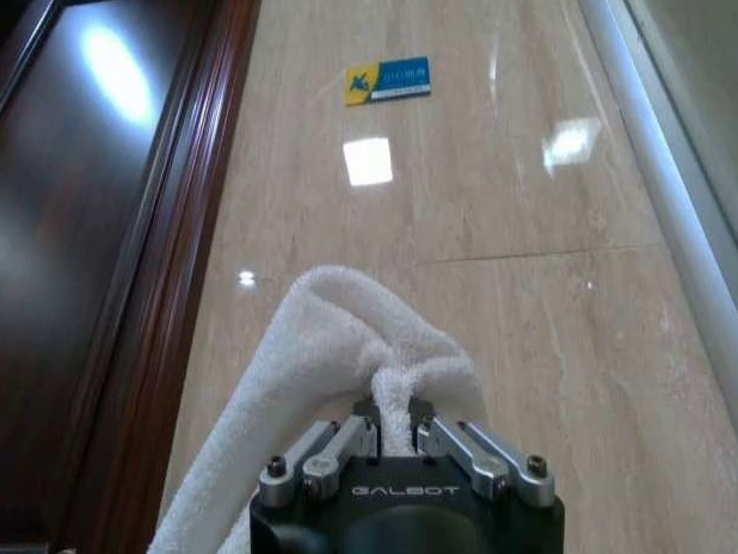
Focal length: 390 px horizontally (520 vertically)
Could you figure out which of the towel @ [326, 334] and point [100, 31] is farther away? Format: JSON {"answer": "point [100, 31]"}
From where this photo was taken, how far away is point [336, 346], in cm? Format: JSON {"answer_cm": 22.3}
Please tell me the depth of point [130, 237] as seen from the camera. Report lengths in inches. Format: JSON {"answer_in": 25.0}
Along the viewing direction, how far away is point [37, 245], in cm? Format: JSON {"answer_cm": 65.9}
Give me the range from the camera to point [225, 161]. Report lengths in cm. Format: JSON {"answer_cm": 52.0}
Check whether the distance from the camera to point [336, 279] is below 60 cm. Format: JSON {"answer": true}
